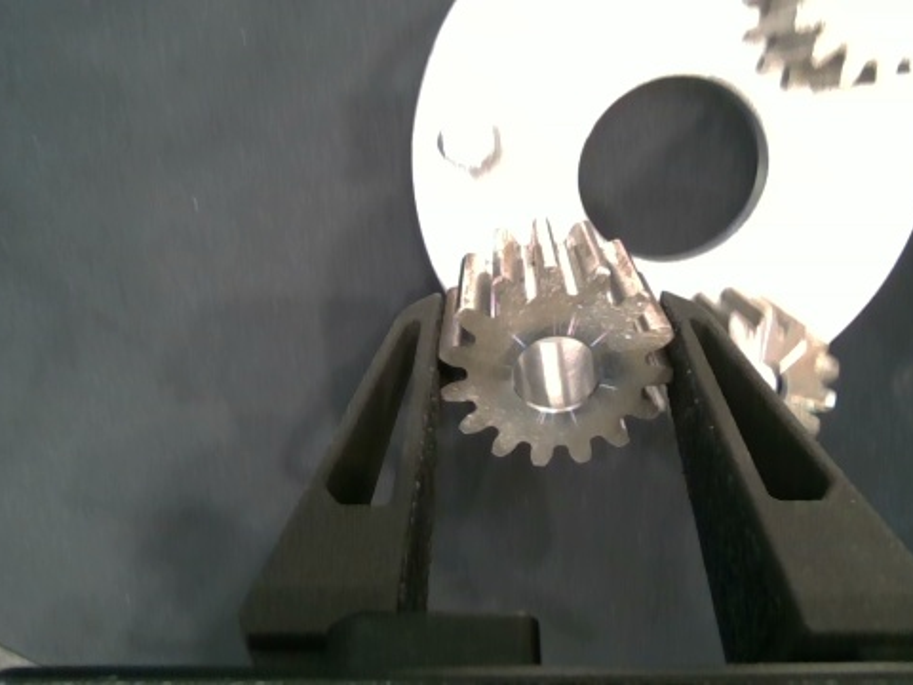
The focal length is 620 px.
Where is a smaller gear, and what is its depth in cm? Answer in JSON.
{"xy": [554, 371], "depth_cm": 10.8}
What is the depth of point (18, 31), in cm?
16.1
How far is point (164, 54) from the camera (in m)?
0.162
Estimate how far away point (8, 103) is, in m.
0.167
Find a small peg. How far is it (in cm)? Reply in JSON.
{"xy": [474, 147], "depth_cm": 14.9}
